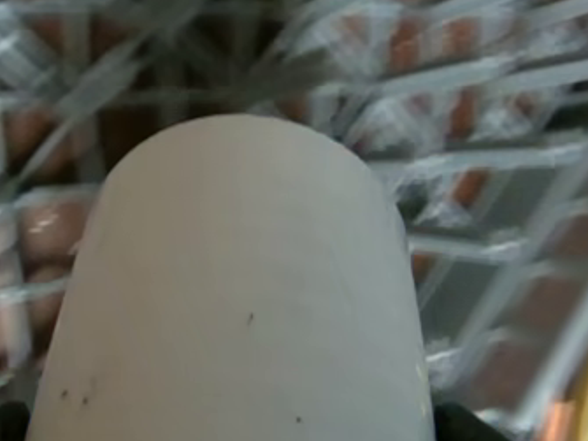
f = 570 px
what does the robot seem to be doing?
seems to be handling a pale rounded object near wire racks

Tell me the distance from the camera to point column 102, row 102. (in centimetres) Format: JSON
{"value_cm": 24.2}

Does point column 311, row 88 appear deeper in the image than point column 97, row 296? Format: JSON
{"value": true}

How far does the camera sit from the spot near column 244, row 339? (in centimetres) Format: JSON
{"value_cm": 7.5}

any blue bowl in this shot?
no, no blue bowl

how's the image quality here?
The whole frame is soft and blurry, with fairly dim lighting.

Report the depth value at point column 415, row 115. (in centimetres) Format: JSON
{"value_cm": 32.1}

